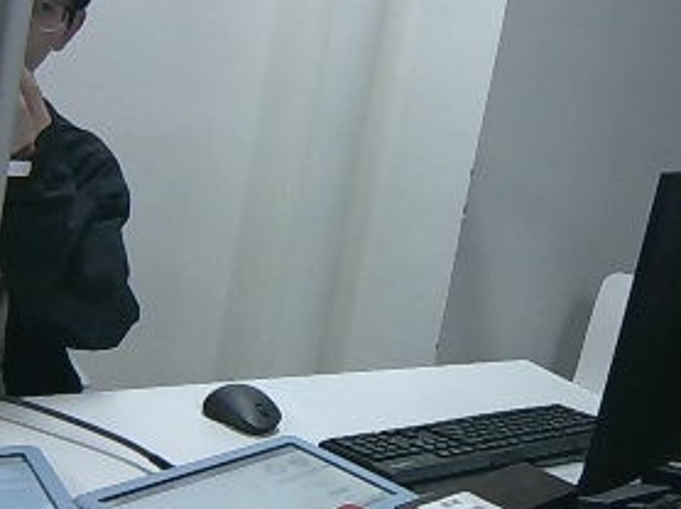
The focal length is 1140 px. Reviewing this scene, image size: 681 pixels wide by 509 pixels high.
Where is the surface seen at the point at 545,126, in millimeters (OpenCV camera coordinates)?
(468, -296, 2582)

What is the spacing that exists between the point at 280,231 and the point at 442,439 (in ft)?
4.812

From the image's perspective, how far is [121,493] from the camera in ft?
3.832

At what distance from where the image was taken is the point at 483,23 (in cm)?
244.6

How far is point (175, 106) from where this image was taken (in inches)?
107.93

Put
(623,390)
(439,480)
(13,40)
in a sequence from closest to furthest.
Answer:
(13,40) → (623,390) → (439,480)

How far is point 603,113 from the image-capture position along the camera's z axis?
2.687m

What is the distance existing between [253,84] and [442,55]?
529mm

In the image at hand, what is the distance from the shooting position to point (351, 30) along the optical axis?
262.7 cm

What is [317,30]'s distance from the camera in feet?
8.956

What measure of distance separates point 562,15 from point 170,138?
3.154 ft

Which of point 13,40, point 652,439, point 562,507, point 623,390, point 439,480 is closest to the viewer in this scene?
point 13,40

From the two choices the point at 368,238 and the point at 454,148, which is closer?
the point at 454,148

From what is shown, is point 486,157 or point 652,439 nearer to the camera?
point 652,439

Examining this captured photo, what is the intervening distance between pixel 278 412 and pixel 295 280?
1317mm

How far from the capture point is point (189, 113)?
2768 mm

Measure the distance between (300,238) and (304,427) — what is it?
1.330 m

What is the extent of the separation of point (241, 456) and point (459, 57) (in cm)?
143.0

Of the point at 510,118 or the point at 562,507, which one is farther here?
the point at 510,118

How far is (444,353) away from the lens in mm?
2611

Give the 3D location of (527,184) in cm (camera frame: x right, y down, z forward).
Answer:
(43.2, -16.1, 260.8)

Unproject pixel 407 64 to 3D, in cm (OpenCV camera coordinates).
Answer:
(15.4, -43.9, 262.2)

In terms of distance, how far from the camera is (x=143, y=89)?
268.6cm
